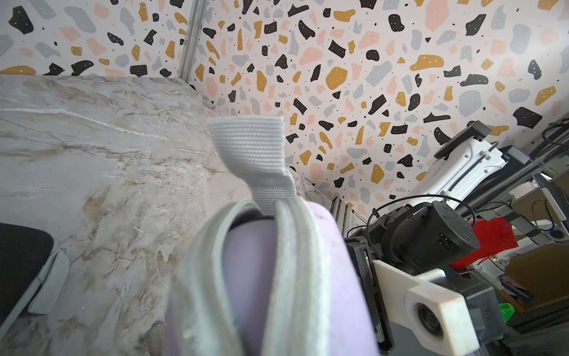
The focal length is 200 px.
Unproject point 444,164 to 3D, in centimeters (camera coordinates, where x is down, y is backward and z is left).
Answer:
(-3.4, -35.0, -28.9)

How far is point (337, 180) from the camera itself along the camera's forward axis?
0.74 meters

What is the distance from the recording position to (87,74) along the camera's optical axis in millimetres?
505

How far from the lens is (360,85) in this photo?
0.61 m

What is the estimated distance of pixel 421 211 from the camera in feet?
0.73

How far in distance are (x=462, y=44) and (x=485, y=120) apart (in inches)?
7.87

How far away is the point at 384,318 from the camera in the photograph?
3.11 inches

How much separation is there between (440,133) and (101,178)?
32.59 inches

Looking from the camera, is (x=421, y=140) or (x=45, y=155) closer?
(x=45, y=155)

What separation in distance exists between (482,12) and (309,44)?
1.365ft

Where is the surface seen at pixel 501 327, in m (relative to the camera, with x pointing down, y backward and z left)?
(0.078, -0.117, -0.130)

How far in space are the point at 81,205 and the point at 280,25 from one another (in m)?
0.65

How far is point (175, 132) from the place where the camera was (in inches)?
20.27

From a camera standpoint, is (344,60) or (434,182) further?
(344,60)

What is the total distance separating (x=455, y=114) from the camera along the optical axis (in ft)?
1.85

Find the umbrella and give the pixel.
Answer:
[246, 278]

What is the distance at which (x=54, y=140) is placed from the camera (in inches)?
13.37

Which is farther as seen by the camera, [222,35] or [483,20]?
[222,35]
